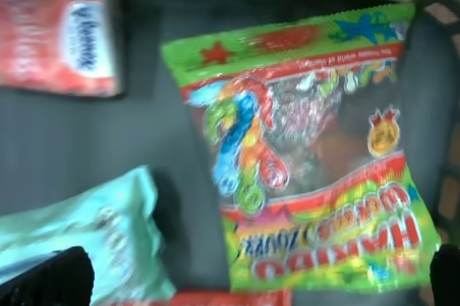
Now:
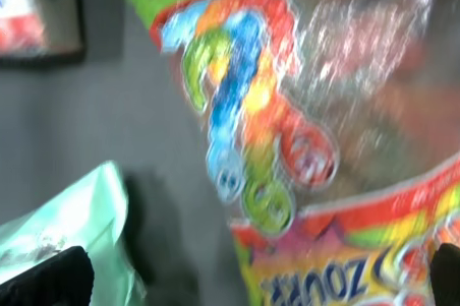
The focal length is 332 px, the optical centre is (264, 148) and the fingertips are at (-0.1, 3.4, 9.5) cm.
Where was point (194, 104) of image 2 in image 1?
[209, 138]
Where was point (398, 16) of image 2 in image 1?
[325, 106]
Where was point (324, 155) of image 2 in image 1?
[282, 173]
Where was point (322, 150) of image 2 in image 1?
[281, 170]
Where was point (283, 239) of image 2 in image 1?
[257, 217]
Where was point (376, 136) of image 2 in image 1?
[309, 165]
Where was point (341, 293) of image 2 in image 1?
[284, 246]
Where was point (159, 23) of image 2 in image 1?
[190, 88]
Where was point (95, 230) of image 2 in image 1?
[133, 211]
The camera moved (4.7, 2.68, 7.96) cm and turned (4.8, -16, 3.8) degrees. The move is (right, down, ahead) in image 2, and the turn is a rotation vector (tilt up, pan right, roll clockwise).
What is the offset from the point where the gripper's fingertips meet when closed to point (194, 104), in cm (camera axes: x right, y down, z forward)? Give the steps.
Match in image 1: (209, 138)
Lens distortion: small
Corrected for the turn = (209, 138) rotated by (-4.8, 16, -3.8) degrees = (303, 167)
Disparity in x = 303 − 194 = 109 px
Pixels from centre = 303 − 264 = 39 px
Depth = (focal length × move right − pixels from centre × move ahead) ÷ disparity = (332 × 4.7 − 39 × 7.96) ÷ 109 = (1560.4 − 310.44) ÷ 109 = 1249.96 ÷ 109 = 11.5 cm
Right of the camera = (x − centre x) × depth ÷ focal length = (194 − 264) × 11.5 ÷ 332 = -2.4 cm
Down from the camera = (y − centre y) × depth ÷ focal length = (104 − 148) × 11.5 ÷ 332 = -1.5 cm
From the fingertips = (right, down, depth) − fingertips = (-2.4, -1.5, 11.5) − (-0.1, 3.4, 9.5) = (-2.3, -4.9, 2.0) cm
Would the fingertips close on that exact spot? no
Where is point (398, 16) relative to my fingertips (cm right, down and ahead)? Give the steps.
Match in image 1: (325, 106)
Lens distortion: small
Corrected for the turn = (325, 106) rotated by (-4.8, 16, -3.8) degrees = (426, 124)
Disparity in y = 124 − 16 = 108 px
Pixels from centre = 124 − 148 = -24 px
Depth = (focal length × move down − pixels from centre × move ahead) ÷ disparity = (332 × 2.68 − (-24) × 7.96) ÷ 108 = (889.76 − (-191.04)) ÷ 108 = 1080.8 ÷ 108 = 10.0 cm
Right of the camera = (x − centre x) × depth ÷ focal length = (398 − 264) × 10.0 ÷ 332 = 4.0 cm
Down from the camera = (y − centre y) × depth ÷ focal length = (16 − 148) × 10.0 ÷ 332 = -4.0 cm
From the fingertips = (right, down, depth) − fingertips = (4.0, -4.0, 10.0) − (-0.1, 3.4, 9.5) = (4.1, -7.4, 0.5) cm
Would the fingertips close on that exact spot? no
